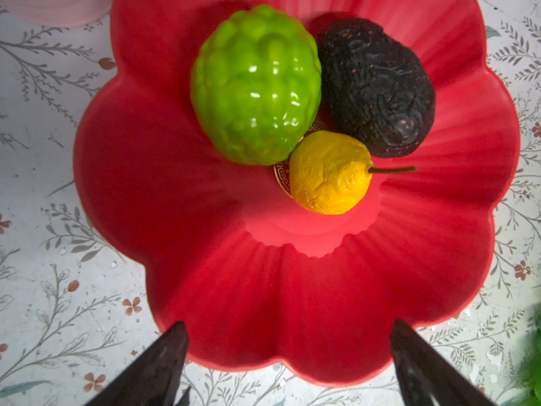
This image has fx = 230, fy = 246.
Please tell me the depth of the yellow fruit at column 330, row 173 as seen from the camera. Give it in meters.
I'd estimate 0.123 meters.

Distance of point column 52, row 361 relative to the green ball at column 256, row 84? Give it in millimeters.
I'd say 213 millimeters.

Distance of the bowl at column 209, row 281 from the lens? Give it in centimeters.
It's roughly 14.6 centimeters from the lens.

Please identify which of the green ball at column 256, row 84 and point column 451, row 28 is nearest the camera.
The green ball at column 256, row 84, by the look of it.

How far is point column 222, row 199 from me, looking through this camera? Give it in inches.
Close to 6.5 inches.

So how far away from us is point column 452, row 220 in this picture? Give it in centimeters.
About 15.3 centimeters from the camera.

